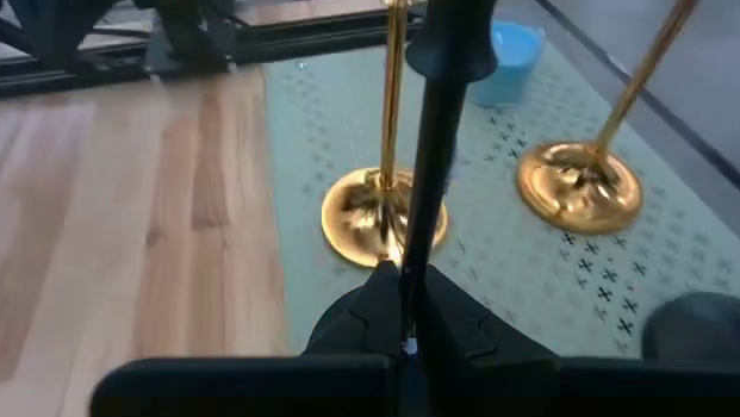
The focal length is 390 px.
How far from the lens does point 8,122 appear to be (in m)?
0.504

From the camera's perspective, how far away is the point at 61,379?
1.006ft

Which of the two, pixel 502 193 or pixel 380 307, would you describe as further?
pixel 502 193

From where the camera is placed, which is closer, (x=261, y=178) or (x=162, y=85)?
(x=261, y=178)

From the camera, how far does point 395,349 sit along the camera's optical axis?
62 mm

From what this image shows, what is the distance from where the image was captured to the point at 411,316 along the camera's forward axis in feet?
0.298

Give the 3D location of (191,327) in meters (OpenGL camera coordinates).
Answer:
(-0.155, -0.103, -0.333)

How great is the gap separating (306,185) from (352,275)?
123 millimetres

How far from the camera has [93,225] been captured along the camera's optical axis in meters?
0.400

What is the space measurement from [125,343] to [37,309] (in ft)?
0.320

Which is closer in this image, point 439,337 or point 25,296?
point 439,337

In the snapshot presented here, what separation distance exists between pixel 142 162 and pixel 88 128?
0.112m

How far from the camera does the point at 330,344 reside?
62mm

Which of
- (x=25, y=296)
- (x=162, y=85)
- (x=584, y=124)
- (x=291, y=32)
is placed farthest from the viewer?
(x=291, y=32)

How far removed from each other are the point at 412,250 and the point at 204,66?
568 mm

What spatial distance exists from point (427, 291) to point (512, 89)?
48.3 centimetres

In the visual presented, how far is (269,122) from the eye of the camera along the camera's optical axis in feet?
1.630

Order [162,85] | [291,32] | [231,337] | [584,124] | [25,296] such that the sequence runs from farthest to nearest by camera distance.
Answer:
[291,32], [162,85], [584,124], [25,296], [231,337]

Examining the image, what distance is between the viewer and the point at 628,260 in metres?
0.368

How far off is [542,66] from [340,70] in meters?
0.295

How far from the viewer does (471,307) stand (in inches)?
2.99

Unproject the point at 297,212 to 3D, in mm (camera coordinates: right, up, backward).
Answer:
(-76, -4, -407)

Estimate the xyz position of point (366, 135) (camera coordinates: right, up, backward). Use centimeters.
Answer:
(-0.4, 9.0, -47.8)
